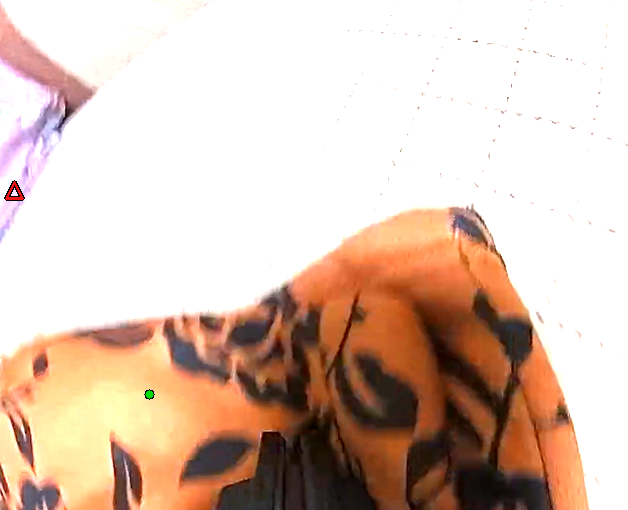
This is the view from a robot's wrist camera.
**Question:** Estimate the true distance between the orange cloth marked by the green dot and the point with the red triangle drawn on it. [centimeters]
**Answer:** approx. 37.6 cm

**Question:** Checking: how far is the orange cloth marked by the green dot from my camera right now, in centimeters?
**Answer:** approx. 12.2 cm

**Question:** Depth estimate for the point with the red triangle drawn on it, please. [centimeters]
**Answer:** approx. 37.9 cm

